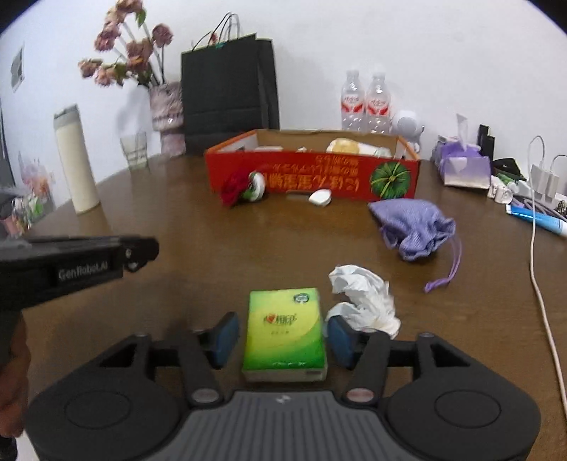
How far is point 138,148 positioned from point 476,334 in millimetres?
845

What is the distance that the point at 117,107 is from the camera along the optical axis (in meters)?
0.801

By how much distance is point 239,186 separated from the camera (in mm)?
355

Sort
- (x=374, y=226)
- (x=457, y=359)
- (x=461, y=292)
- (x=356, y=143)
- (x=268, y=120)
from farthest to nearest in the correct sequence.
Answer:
(x=268, y=120), (x=356, y=143), (x=374, y=226), (x=461, y=292), (x=457, y=359)

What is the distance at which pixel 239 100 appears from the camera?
573 millimetres

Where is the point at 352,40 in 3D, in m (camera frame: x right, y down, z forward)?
(0.175, -0.551, 0.493)

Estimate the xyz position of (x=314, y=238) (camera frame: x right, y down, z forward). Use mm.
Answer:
(33, -18, 288)

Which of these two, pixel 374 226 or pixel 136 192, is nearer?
pixel 374 226

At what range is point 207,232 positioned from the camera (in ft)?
1.033

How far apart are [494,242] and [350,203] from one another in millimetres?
215

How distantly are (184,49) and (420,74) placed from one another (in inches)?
28.08

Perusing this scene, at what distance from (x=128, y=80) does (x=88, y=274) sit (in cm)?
106.5

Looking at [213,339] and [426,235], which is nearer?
[213,339]

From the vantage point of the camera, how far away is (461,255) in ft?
0.820

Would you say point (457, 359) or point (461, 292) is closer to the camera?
point (457, 359)

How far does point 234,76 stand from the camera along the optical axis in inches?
21.25

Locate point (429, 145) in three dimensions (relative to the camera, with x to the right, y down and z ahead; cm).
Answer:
(39.0, -29.5, 58.7)

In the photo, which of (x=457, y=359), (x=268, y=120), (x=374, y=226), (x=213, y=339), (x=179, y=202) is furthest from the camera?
(x=268, y=120)

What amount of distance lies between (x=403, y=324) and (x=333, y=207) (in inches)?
8.15

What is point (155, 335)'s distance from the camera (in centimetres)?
18.4

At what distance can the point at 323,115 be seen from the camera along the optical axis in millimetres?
642

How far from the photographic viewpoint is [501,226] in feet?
0.990

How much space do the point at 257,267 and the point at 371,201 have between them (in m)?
0.207
